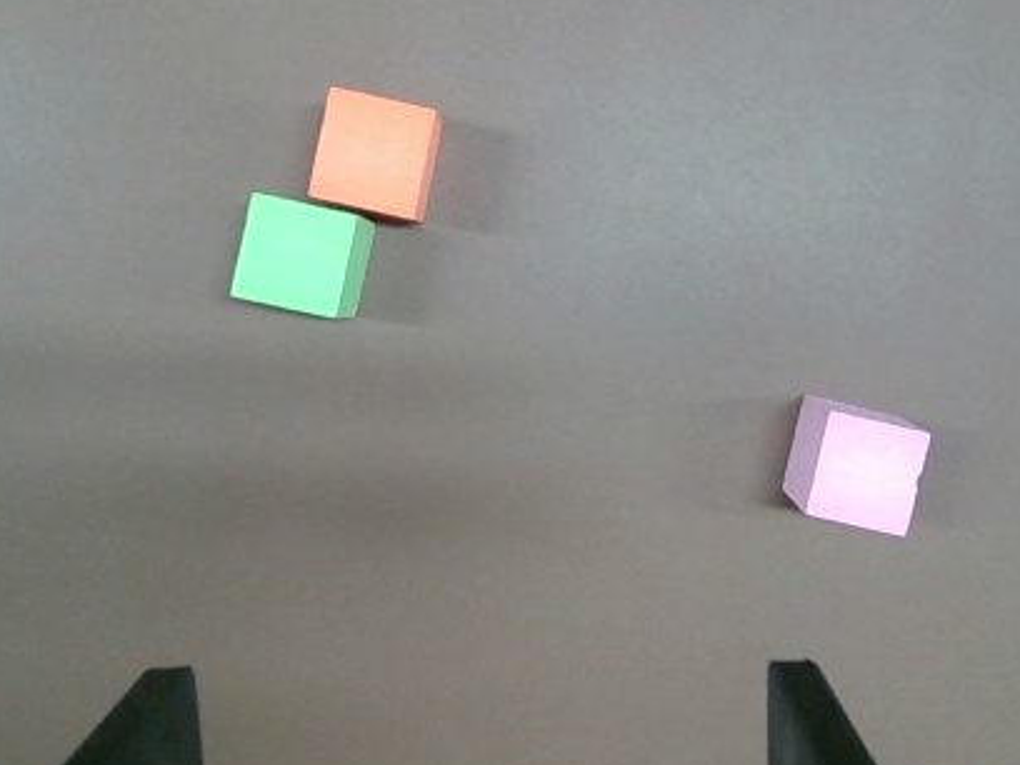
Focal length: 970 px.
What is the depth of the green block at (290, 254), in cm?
53.8
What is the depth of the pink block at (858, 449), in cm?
55.4
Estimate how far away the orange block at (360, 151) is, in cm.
53.9
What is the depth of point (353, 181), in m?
0.538
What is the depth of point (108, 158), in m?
0.594
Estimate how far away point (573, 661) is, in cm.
62.2
